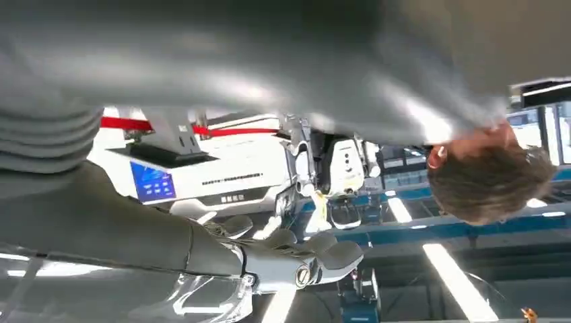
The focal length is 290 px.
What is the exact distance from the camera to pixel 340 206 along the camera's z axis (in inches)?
89.59

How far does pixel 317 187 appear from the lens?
6.848 ft
